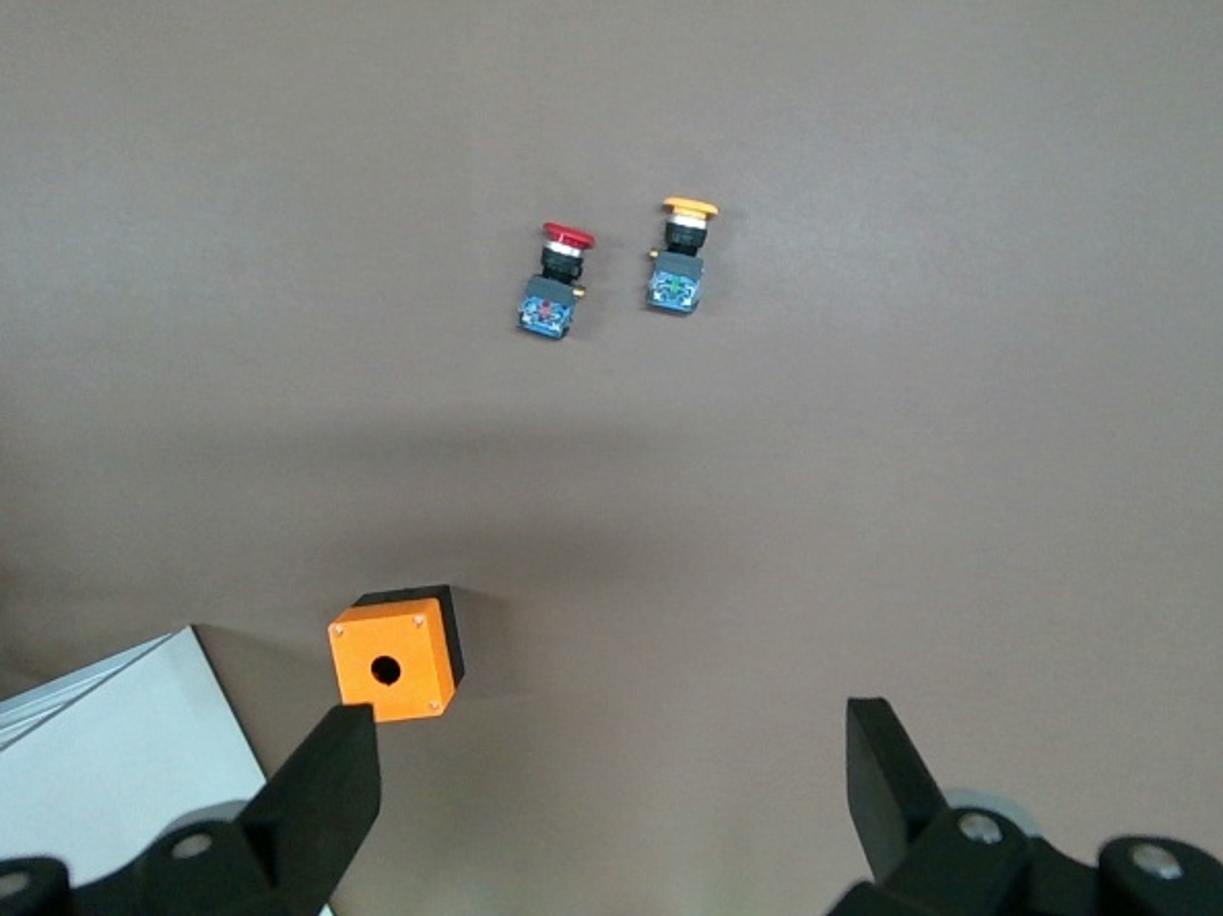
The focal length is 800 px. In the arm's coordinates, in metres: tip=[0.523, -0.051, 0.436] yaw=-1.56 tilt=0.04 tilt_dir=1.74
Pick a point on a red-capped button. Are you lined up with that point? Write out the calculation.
Red-capped button: pixel (562, 234)
Going straight down, the gripper lands at: (670, 430)
Gap right in the picture ≈ -0.072 m
Gap up in the picture ≈ 0.144 m
Picture right, in the arm's axes = (cos(yaw), sin(yaw)) = (cos(-1.56), sin(-1.56)) = (0.011, -1.000)
Picture up, in the arm's axes = (-sin(yaw), cos(yaw)) = (1.000, 0.011)
Move = gap right × picture right + gap up × picture up = -0.072 × (0.011, -1.000) + 0.144 × (1.000, 0.011) = (0.143, 0.074) m
Target = tip + move = (0.523, -0.051) + (0.143, 0.074) = (0.666, 0.023) m
Length of the move = √(0.143² + 0.074²) = 0.161 m
Lined up (within 0.02 m)? 0.161 ≥ 0.02, so no
